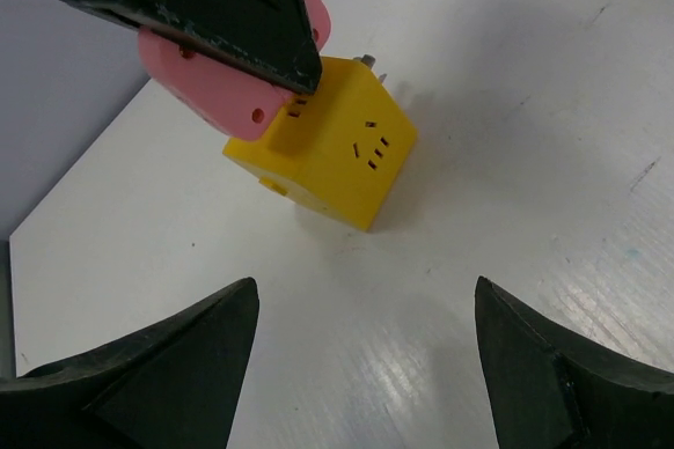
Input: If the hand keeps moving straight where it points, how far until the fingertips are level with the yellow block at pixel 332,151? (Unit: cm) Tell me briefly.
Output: Estimated 7.1 centimetres.
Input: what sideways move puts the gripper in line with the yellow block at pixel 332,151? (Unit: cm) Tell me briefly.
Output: Looks like 1.5 centimetres left.
